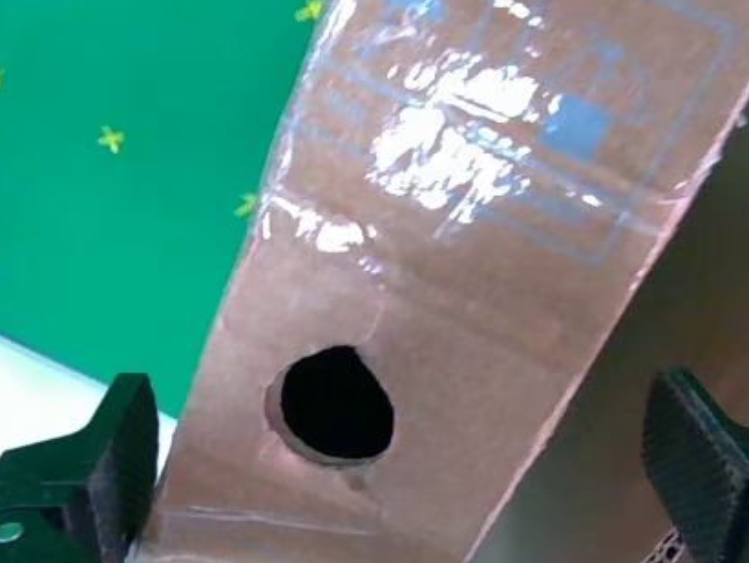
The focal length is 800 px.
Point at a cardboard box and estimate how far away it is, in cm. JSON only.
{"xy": [548, 41], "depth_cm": 9.2}
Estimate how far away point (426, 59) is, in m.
0.094
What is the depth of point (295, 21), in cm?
31.7
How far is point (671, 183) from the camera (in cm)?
9.6
